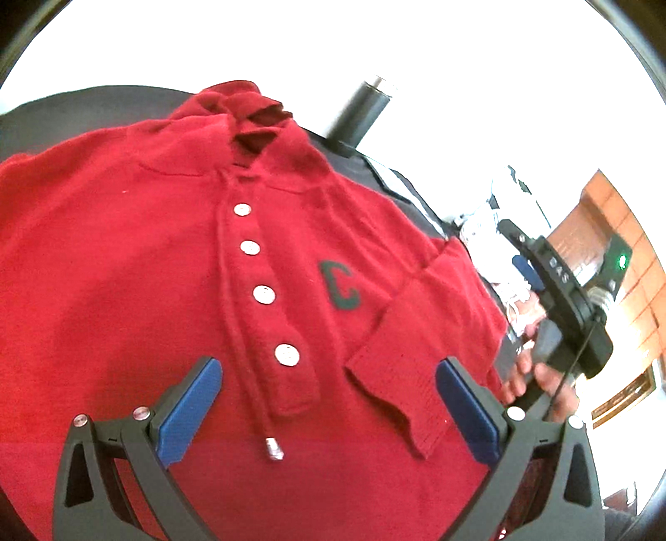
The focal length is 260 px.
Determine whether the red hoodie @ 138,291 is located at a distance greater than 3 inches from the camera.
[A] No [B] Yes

B

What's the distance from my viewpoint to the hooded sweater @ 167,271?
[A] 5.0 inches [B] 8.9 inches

A

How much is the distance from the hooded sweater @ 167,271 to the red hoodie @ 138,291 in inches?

0.9 inches.

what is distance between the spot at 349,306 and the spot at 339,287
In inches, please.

0.7 inches.

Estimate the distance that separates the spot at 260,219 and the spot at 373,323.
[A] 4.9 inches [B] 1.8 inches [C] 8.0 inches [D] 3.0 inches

A

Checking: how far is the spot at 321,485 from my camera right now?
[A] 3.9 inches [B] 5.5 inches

A

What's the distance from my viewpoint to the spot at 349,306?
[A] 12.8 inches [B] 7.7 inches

B

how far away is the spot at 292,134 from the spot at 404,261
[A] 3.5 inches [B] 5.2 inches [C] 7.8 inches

C

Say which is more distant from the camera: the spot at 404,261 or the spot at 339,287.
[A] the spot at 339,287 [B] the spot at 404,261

B

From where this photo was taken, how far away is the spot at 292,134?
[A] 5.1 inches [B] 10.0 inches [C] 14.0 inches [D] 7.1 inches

B

